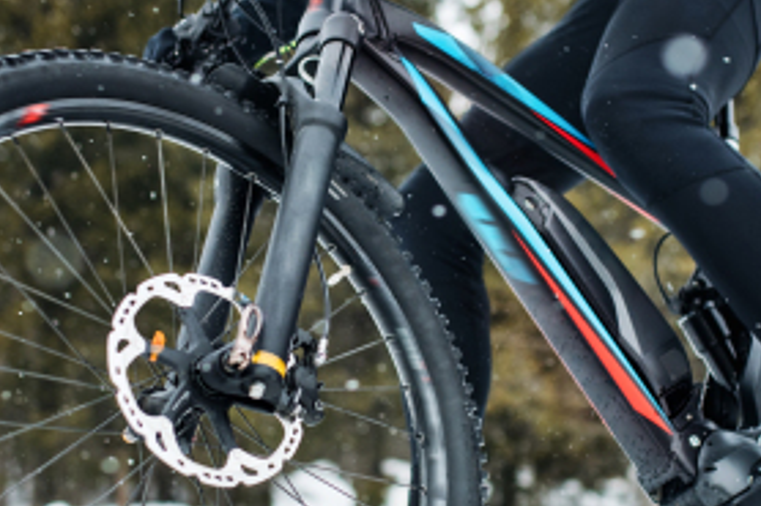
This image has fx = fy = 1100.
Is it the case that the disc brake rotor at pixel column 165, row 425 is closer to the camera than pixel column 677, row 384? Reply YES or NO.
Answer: YES
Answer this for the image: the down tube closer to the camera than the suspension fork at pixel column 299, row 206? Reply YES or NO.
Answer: NO
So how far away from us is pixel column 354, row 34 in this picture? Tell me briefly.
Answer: 1.20 meters or so.
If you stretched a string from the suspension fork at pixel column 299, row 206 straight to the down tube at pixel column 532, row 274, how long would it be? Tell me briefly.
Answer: 0.33 meters
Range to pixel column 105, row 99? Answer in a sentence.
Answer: It's roughly 0.99 meters from the lens.
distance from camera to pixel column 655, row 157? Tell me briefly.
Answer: 1.22 meters or so.
